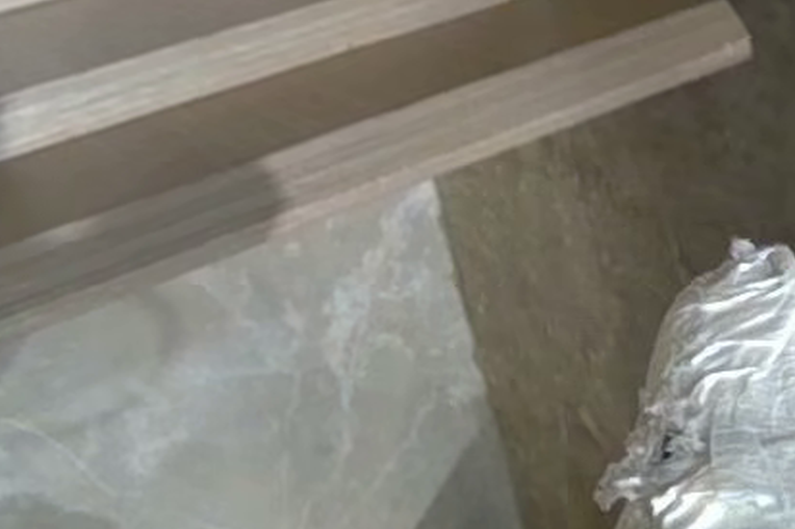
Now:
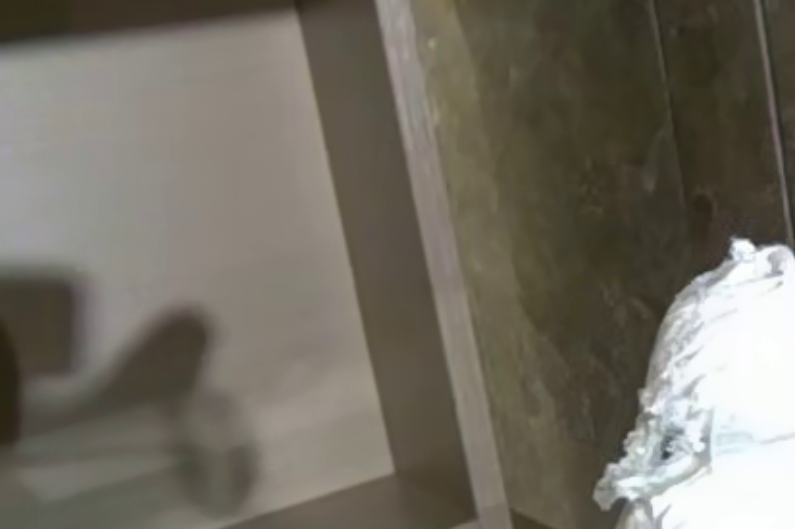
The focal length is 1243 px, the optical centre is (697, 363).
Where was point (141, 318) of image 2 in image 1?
out of view
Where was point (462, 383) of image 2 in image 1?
out of view
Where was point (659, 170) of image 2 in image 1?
out of view
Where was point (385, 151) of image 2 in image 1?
out of view
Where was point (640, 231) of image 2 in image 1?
out of view
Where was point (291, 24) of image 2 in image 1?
out of view
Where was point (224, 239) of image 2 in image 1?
out of view
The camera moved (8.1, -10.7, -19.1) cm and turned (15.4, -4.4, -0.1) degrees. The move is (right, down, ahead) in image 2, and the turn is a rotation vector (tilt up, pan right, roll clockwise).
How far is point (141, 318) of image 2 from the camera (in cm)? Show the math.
In image 1: out of view, so can't triangulate
Depth by eye ~ 66.4 cm
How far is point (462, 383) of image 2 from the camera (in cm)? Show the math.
In image 1: out of view, so can't triangulate
Depth by eye ~ 65.2 cm
